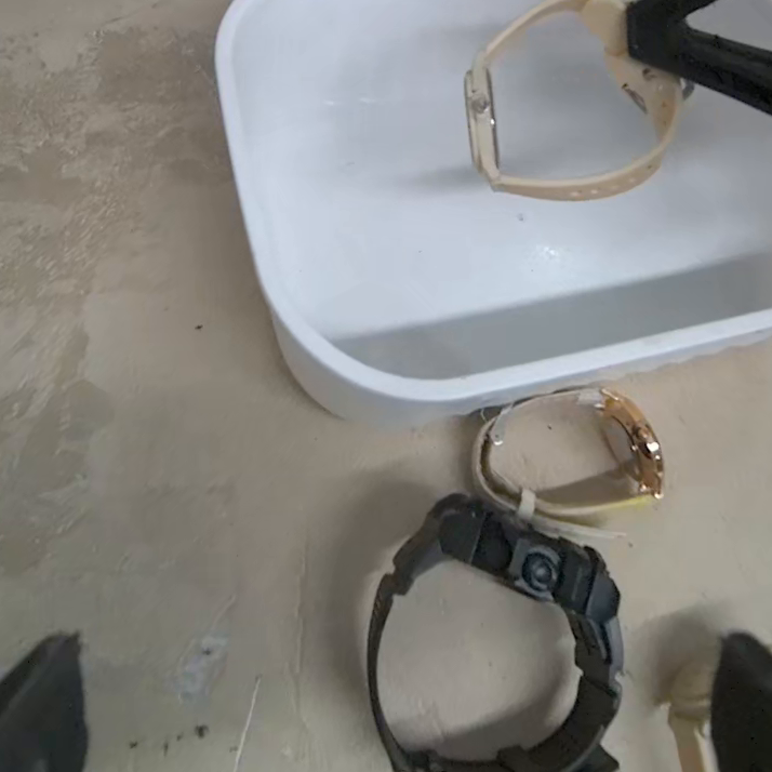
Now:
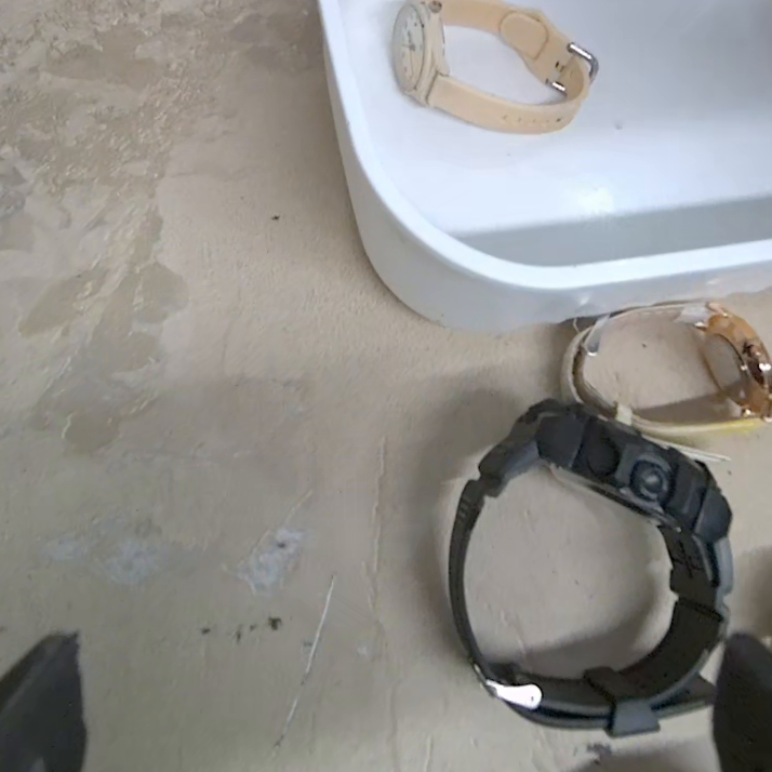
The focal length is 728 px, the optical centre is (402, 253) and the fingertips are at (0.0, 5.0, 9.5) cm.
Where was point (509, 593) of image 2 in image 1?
[426, 681]
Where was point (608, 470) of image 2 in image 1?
[502, 565]
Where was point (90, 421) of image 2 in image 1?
[18, 542]
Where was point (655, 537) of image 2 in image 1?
[560, 616]
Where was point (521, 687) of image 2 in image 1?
out of view
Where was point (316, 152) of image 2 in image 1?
[235, 262]
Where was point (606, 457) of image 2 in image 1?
[500, 553]
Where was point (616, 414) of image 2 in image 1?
[521, 500]
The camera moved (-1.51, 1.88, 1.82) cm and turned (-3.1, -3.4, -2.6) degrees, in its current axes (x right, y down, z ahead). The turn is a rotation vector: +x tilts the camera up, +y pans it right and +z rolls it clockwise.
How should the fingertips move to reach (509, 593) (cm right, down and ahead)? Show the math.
Match in image 1: (426, 681)
Lens distortion: small
Without the rotation = (426, 681) rotated by (3.1, 3.4, 2.6) degrees = (450, 632)
Shift in x = 450 - 509 = -59 px
Pixels from centre = 450 - 402 = 48 px
Depth = (focal length × move right - pixels from centre × move ahead) / shift = (728 × (-1.51) - 48 × 1.82) / (-59) = (-1099.28 - 87.36) / (-59) = -1186.64 / (-59) = 20.1 cm
Right of the camera ≈ 3.0 cm
Down from the camera ≈ 8.9 cm
From the fingertips = (right, down, depth) - fingertips = (3.0, 8.9, 20.1) - (0.0, 5.0, 9.5) = (3.0, 3.9, 10.6) cm
Would the fingertips close on that exact spot? no
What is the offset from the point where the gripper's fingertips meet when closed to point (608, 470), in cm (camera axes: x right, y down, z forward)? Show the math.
Match in image 1: (502, 565)
Lens distortion: small
Without the rotation = (502, 565) rotated by (3.1, 3.4, 2.6) degrees = (531, 527)
Shift in x = 531 - 608 = -77 px
Pixels from centre = 531 - 402 = 129 px
Depth = (focal length × move right - pixels from centre × move ahead) / shift = (728 × (-1.51) - 129 × 1.82) / (-77) = (-1099.28 - 234.78) / (-77) = -1334.06 / (-77) = 17.3 cm
Right of the camera ≈ 4.9 cm
Down from the camera ≈ 4.9 cm
From the fingertips = (right, down, depth) - fingertips = (4.9, 4.9, 17.3) - (0.0, 5.0, 9.5) = (4.9, -0.1, 7.8) cm
Would the fingertips close on that exact spot? no
